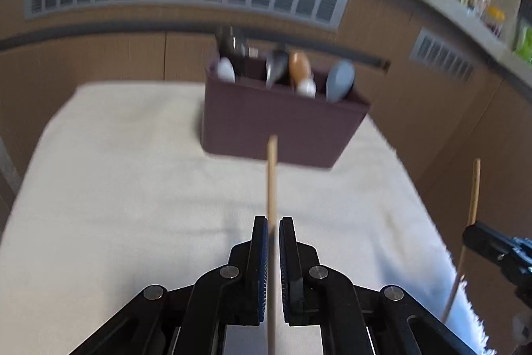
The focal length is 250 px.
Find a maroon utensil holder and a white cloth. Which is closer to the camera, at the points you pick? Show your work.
Maroon utensil holder: pixel (245, 112), depth: about 25.8 cm
White cloth: pixel (123, 204), depth: about 20.3 cm
Compare the depths: 20.3 < 25.8
Closer: white cloth
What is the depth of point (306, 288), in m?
0.074
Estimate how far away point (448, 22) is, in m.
0.398
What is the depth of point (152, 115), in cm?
30.6
